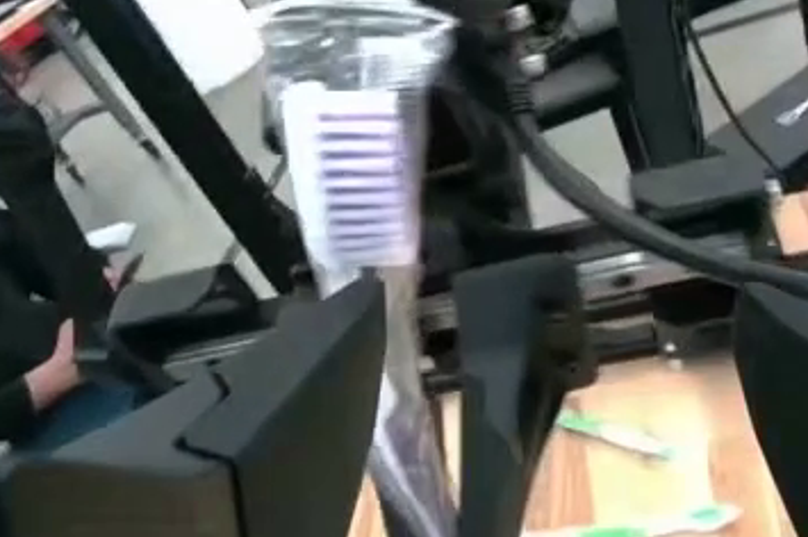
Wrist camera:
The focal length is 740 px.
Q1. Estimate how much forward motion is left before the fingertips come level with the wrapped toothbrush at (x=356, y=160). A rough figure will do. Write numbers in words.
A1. eight millimetres

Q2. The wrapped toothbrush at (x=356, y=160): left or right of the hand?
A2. left

